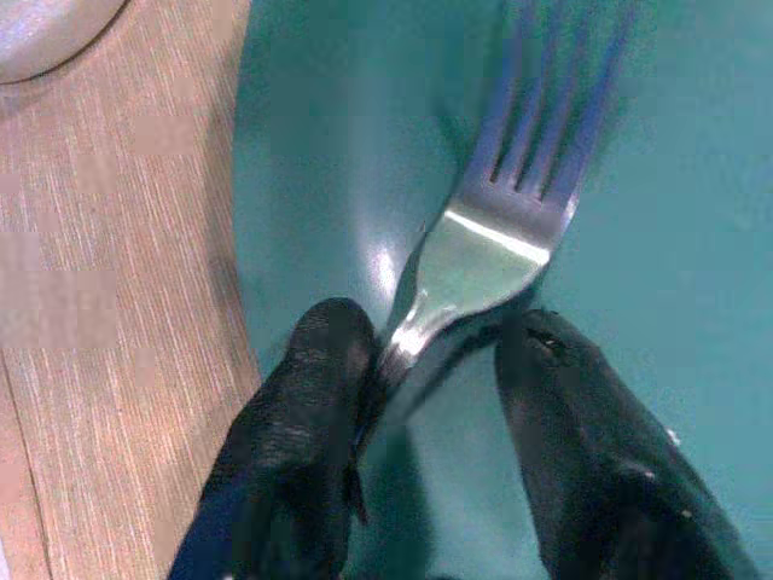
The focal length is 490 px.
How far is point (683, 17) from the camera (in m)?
0.107
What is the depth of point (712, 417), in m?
0.098
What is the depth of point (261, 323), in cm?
10.5
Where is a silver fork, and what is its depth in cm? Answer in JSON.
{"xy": [498, 232], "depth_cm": 10.5}
